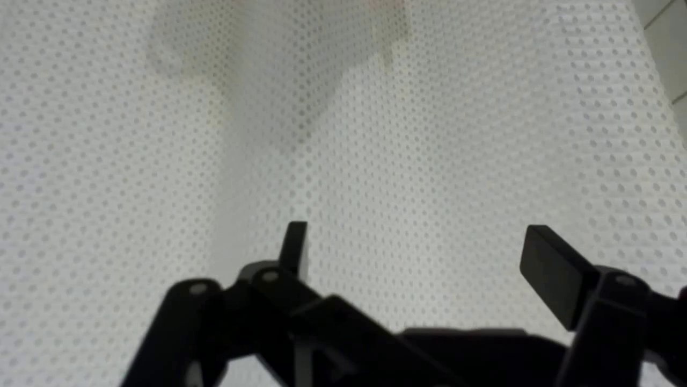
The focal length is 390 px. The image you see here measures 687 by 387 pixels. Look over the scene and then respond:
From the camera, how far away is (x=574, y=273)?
4.95 inches

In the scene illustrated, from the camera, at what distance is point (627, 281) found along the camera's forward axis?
11.4cm

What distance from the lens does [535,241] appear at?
0.490 feet

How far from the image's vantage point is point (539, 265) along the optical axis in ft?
0.480

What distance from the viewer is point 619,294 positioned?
10.7cm

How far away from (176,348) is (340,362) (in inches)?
1.39

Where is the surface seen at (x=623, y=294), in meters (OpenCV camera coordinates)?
(0.076, 0.027, 0.107)

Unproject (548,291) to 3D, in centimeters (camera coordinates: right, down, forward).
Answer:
(7.2, 3.4, 14.0)

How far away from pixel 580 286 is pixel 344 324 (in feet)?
0.269

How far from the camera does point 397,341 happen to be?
0.083 meters

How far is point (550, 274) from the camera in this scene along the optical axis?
139 millimetres

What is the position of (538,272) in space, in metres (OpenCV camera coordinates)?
(0.072, 0.029, 0.147)

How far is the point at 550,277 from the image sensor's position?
138 millimetres

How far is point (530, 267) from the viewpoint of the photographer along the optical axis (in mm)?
154
